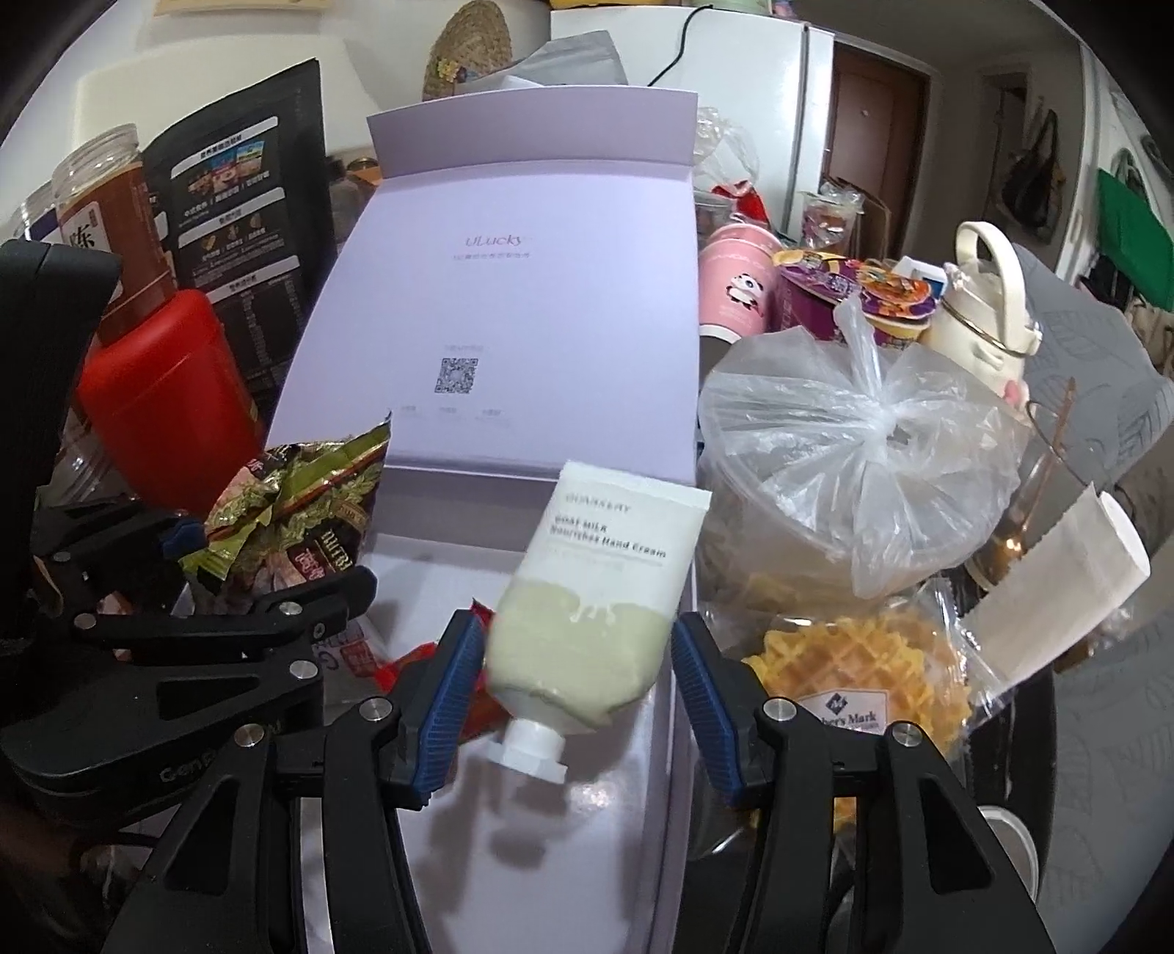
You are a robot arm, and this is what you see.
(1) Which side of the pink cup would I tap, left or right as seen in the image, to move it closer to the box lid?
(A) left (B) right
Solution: (B) right
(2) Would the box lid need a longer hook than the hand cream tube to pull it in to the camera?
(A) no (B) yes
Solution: (B) yes
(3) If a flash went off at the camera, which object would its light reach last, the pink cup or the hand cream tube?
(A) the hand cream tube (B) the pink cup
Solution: (B) the pink cup
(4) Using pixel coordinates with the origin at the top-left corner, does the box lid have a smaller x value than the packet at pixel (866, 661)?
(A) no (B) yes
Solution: (B) yes
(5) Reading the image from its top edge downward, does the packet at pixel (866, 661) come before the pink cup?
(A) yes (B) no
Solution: (B) no
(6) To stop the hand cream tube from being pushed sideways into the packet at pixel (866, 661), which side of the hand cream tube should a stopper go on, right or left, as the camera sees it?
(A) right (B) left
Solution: (A) right
